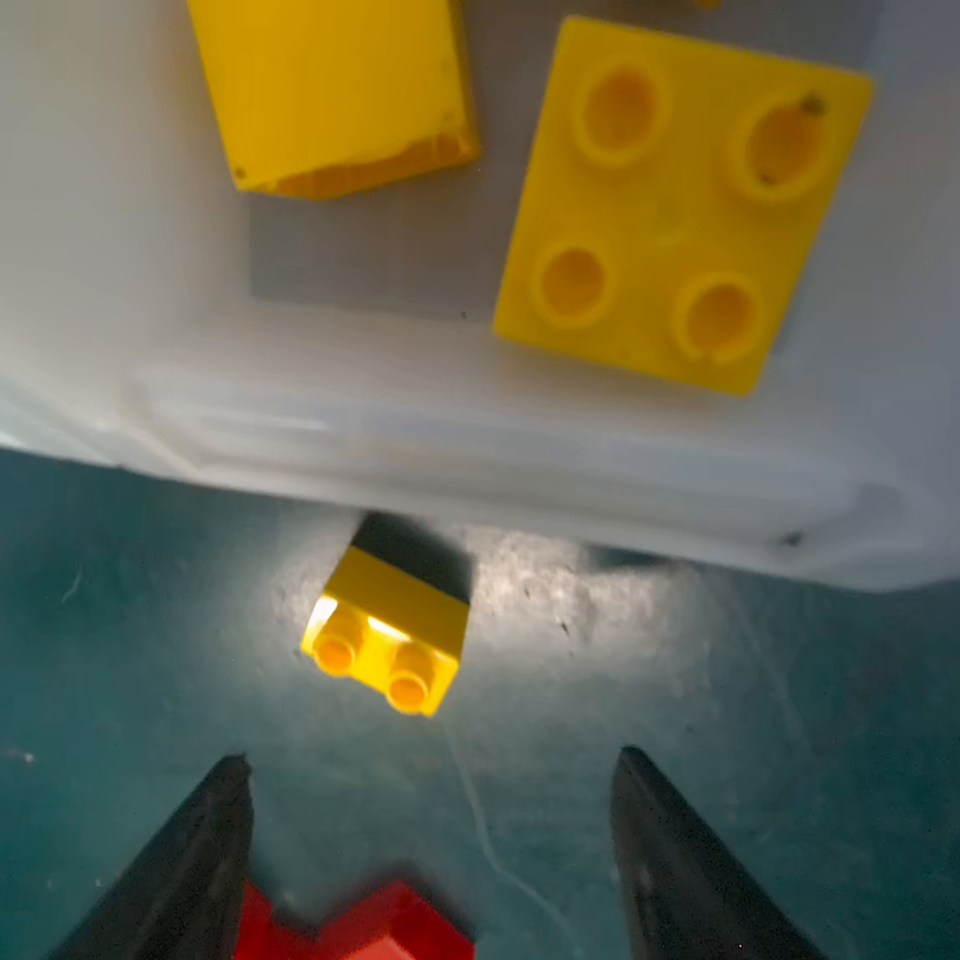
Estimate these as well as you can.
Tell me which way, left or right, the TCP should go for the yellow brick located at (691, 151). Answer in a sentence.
Measured against the claw, the yellow brick located at (691, 151) lies right.

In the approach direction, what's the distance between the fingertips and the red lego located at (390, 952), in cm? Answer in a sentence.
In the pointing direction, the distance still to close between the jaws and the red lego located at (390, 952) is 2.2 cm.

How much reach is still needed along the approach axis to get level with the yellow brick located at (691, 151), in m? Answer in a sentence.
The fingertips would draw even with the yellow brick located at (691, 151) after a forward move of 0.011 m.

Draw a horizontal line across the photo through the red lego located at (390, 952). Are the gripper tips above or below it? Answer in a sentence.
In the photo, the gripper tips are above the red lego located at (390, 952).

